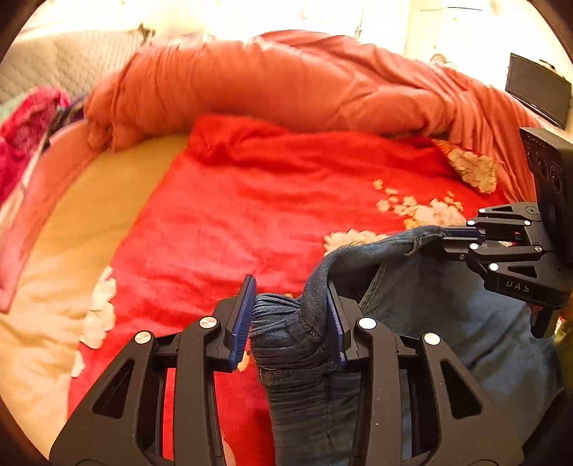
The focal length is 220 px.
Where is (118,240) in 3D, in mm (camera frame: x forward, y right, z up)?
(236, -226, -16)

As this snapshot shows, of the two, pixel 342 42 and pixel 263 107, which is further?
pixel 342 42

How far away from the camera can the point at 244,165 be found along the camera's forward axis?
13.92 inches

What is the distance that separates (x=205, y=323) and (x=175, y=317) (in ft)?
0.367

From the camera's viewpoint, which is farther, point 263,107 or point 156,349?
point 263,107

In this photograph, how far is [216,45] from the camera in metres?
0.334

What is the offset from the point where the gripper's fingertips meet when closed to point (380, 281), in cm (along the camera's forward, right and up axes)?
(0.0, 6.2, 0.1)

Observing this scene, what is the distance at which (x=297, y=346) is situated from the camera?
9.3 centimetres

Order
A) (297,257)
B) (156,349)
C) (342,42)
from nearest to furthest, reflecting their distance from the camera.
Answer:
(156,349), (297,257), (342,42)

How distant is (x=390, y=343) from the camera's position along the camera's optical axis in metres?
0.062

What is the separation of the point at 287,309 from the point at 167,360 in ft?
0.206

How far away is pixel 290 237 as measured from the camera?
9.80 inches

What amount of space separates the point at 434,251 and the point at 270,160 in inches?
11.18

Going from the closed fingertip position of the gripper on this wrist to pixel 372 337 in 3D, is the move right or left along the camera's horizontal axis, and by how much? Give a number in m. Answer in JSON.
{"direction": "right", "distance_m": 0.031}

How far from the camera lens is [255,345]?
0.310 feet

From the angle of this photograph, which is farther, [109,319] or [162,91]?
[162,91]

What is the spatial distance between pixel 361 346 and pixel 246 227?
202mm

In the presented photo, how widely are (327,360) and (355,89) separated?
19.54 inches

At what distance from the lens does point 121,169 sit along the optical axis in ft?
1.195

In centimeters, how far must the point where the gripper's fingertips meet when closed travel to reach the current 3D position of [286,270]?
8.5

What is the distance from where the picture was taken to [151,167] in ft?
1.208

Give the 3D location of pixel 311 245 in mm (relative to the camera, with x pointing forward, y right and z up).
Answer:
(244, 29, -18)

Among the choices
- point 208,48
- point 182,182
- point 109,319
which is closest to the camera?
point 109,319

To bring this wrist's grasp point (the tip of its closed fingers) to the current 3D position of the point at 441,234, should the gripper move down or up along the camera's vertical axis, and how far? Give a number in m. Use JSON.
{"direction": "up", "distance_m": 0.030}

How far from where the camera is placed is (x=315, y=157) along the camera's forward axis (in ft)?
1.223

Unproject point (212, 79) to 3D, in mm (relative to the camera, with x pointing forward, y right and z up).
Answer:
(353, -147, 301)

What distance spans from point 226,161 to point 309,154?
0.470ft
